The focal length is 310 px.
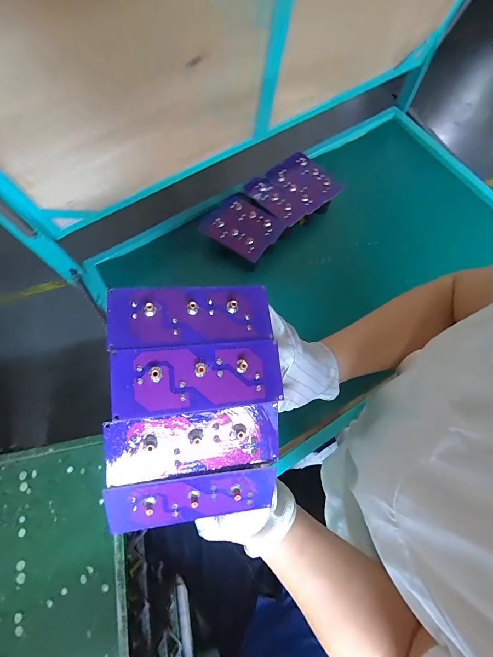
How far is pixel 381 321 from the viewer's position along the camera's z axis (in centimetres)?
37.0

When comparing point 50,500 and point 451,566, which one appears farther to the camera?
point 50,500

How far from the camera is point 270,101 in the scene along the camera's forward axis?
1.775ft

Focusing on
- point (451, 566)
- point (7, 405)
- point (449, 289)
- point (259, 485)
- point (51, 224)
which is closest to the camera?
point (451, 566)

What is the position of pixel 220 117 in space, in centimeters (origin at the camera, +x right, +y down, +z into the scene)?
(-4.7, -38.3, 55.5)

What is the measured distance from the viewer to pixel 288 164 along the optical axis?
66.2 cm

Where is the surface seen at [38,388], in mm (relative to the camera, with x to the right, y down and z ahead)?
(-1002, 291, 1471)

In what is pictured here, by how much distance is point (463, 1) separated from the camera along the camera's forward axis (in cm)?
58.7

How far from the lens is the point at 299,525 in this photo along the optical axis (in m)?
0.31

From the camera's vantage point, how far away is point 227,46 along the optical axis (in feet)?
1.48

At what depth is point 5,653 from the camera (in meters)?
0.63

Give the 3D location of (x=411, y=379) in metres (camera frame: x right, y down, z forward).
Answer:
(0.143, 0.045, 0.266)

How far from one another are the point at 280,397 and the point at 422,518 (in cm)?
12.5

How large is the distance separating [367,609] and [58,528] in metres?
0.72

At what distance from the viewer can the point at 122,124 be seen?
452 mm

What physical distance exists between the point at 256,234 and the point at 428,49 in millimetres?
532

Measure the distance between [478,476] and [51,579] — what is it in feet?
2.90

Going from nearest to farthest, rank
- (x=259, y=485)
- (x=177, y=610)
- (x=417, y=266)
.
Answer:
(x=259, y=485)
(x=417, y=266)
(x=177, y=610)

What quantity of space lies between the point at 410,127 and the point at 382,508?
88.5cm

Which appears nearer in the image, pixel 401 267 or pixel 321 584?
pixel 321 584

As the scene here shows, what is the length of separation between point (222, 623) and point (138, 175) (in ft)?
4.86

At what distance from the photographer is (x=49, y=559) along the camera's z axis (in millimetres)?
684
